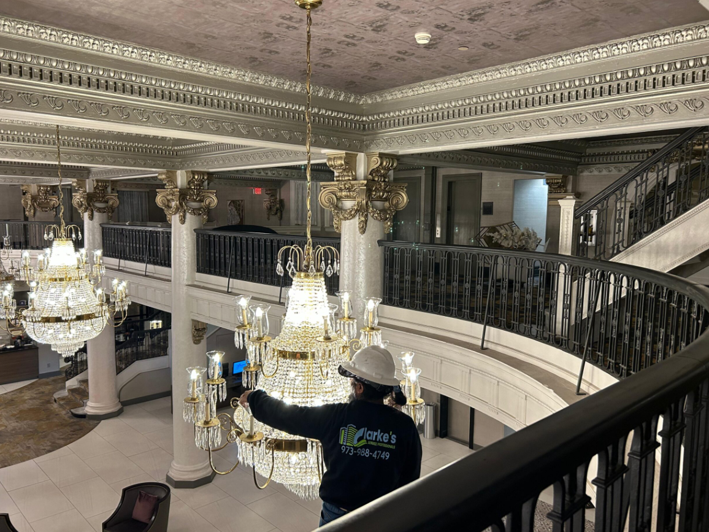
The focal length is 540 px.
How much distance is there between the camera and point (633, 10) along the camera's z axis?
3310mm

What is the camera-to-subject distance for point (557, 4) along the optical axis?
3.26 meters

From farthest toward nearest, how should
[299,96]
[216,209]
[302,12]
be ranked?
[216,209], [299,96], [302,12]

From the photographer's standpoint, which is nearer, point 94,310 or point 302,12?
point 302,12

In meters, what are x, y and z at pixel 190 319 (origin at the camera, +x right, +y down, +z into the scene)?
(-3.16, 1.03, 10.32)

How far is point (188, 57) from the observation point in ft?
14.5

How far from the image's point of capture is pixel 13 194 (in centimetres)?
1837

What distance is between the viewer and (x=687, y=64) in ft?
12.1

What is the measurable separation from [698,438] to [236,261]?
894 cm

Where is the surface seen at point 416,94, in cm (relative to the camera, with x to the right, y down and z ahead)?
(63, -173, 539)

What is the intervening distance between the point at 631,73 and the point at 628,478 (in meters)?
3.68

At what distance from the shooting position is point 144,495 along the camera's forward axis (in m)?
8.63

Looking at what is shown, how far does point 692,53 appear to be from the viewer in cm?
364

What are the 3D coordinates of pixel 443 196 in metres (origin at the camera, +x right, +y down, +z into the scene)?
(2.08, -1.64, 12.56)

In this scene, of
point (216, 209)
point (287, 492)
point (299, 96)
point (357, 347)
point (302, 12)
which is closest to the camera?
point (302, 12)

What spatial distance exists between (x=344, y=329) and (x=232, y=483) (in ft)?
28.3

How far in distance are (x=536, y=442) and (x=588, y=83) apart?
13.7 feet

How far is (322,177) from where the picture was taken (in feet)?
42.0

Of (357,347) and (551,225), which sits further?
(551,225)

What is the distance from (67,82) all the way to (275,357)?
2655mm

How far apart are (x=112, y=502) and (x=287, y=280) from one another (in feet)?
18.3

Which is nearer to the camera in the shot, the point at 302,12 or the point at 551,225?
the point at 302,12

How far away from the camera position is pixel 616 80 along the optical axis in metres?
4.05
